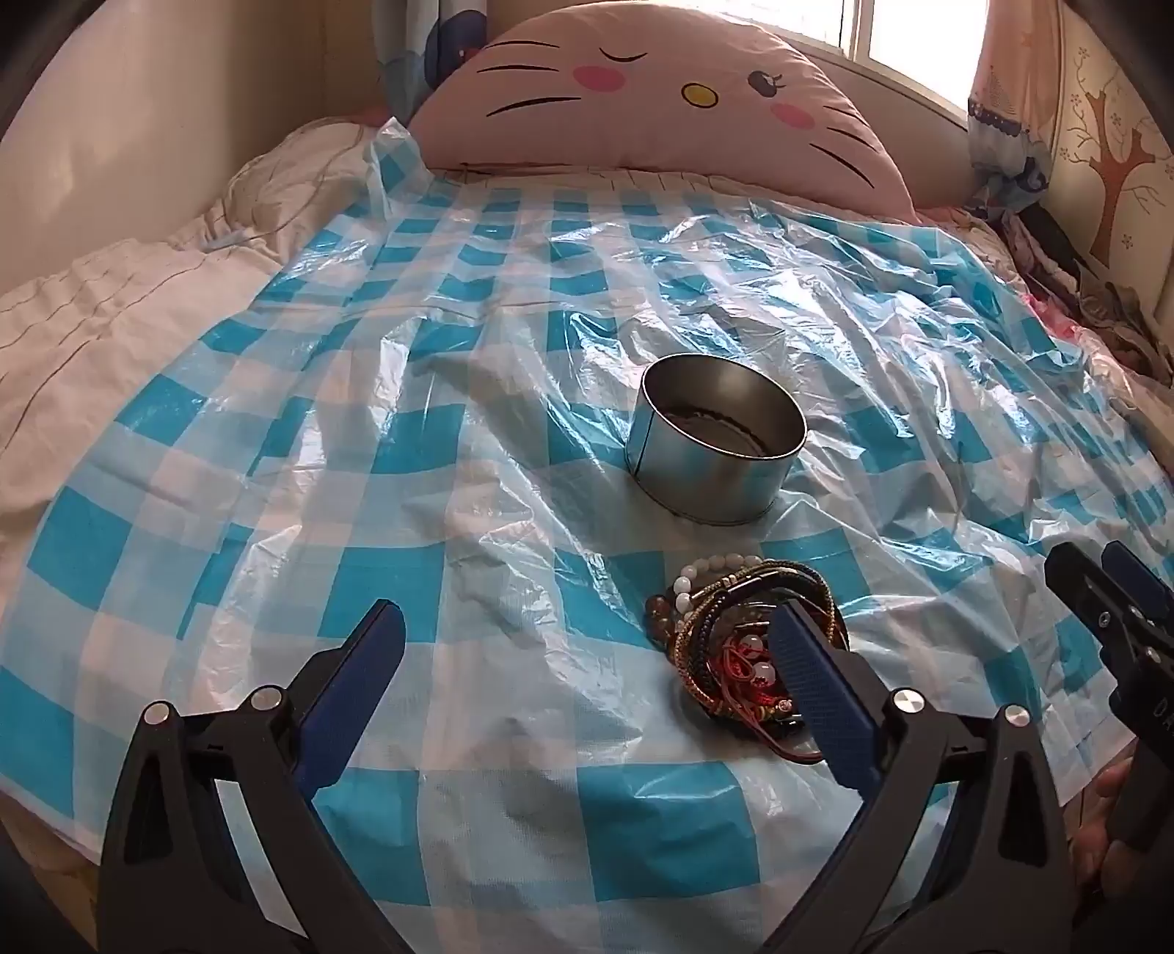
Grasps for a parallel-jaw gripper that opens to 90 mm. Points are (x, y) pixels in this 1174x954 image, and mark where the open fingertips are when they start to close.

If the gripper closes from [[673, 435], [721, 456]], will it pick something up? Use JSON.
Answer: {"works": false, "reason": "misses"}

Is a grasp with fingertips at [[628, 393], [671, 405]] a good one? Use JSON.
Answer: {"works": true}

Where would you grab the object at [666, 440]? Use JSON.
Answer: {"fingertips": [[623, 395], [668, 410]]}

